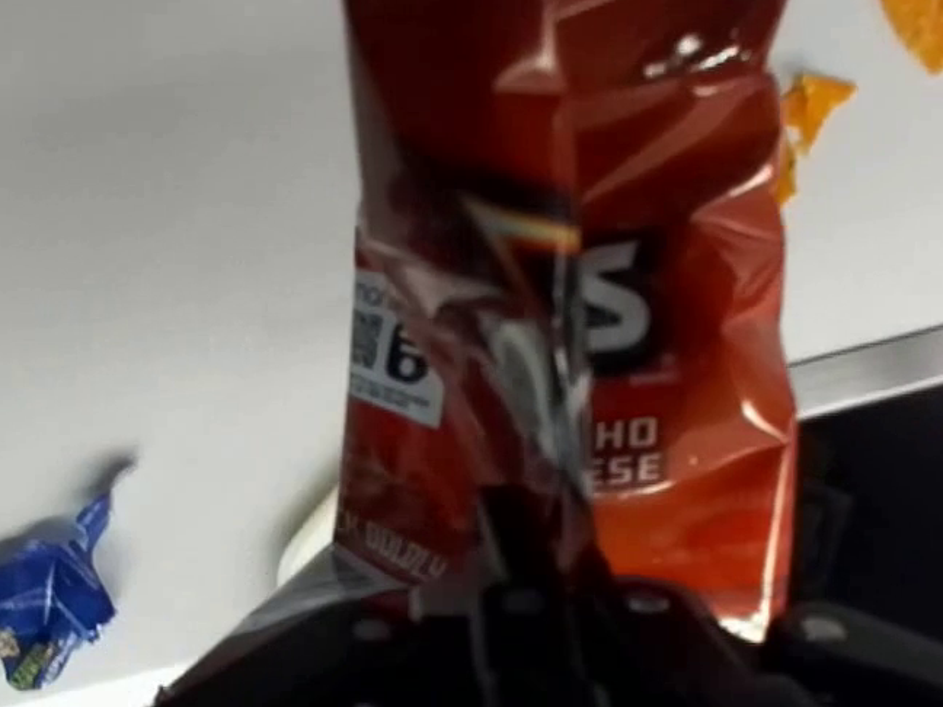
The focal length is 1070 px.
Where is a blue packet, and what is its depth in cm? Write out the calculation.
Position in the image: (40, 604)
Edges: (29, 541), (92, 641)
Apparent size = sqrt((92 - 29)**2 + (641 - 541)**2) = 118 px
Actual size ~ 3.5 cm
Distance from the camera = focal length * actual size / apparent size = 1070 * 3.5 / 118 = 31.7 cm
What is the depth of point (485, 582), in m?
0.140
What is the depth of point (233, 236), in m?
0.304
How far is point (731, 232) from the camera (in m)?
0.152
